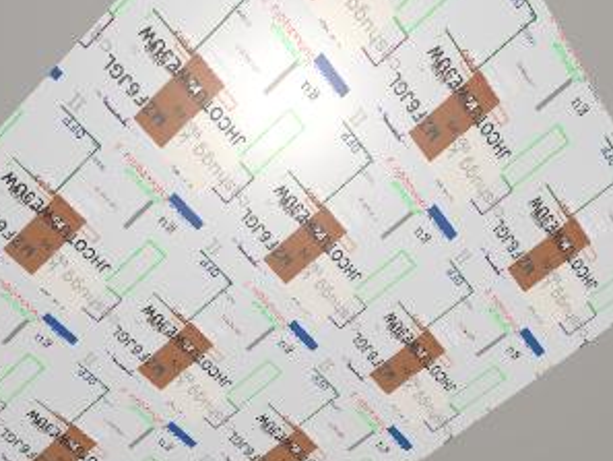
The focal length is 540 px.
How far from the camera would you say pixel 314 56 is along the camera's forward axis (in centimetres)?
18.9

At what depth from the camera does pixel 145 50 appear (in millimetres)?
178

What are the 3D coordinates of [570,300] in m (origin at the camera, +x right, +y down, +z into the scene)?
(0.102, 0.029, 0.228)

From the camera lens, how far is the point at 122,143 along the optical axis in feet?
0.600

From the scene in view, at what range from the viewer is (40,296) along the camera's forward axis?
0.619 feet

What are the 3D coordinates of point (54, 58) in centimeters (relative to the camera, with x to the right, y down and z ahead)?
(-8.1, -5.4, 17.4)

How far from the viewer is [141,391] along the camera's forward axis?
0.204m

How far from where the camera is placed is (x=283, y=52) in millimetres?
187

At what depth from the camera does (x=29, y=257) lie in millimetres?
185

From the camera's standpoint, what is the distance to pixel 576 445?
247 millimetres

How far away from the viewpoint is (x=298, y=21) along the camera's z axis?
0.186 m
